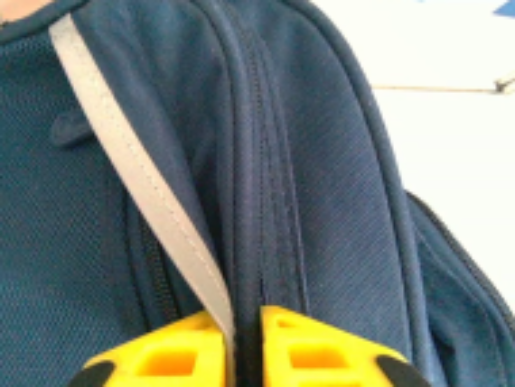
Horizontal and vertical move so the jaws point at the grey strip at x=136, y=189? left 26 mm and up 38 mm
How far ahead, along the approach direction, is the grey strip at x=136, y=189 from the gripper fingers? 5 mm
